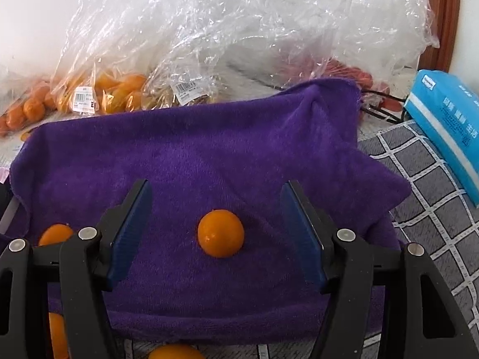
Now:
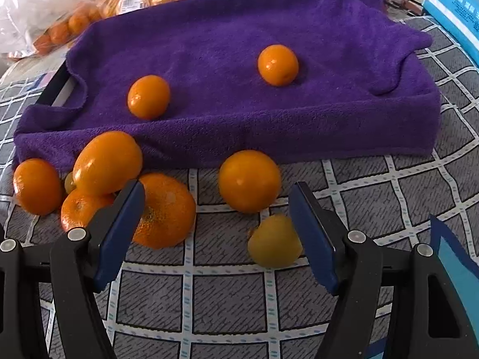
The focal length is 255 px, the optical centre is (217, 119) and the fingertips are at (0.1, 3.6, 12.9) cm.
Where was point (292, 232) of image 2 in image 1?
out of view
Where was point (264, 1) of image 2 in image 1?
[220, 118]
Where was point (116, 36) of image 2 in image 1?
[61, 145]
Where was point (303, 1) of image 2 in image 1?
[266, 119]
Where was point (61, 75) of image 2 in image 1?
[7, 189]
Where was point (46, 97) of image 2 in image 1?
out of view
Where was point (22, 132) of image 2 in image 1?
out of view
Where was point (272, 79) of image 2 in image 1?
[212, 252]
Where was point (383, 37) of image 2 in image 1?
[353, 188]
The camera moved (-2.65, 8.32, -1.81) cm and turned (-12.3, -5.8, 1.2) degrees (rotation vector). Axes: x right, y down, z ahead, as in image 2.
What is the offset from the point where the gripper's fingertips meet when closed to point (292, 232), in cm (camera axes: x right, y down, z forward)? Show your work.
In image 1: out of view, so can't triangulate
Depth by eye ≈ 10.6 cm
Right of the camera ≈ 3.5 cm
Down from the camera ≈ 5.3 cm
From the fingertips = (right, down, depth) − fingertips = (3.5, 5.3, 10.6) − (0.1, 3.6, 12.9) = (3.4, 1.7, -2.3) cm
Would the fingertips close on that exact spot? maybe
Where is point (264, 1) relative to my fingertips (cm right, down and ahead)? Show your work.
In image 1: (220, 118)
Lens distortion: too large to triangulate
Depth by eye ≈ 27.3 cm
Right of the camera ≈ 5.5 cm
Down from the camera ≈ -13.9 cm
From the fingertips = (right, down, depth) − fingertips = (5.5, -13.9, 27.3) − (0.1, 3.6, 12.9) = (5.4, -17.5, 14.4) cm
Would the fingertips close on that exact spot? no
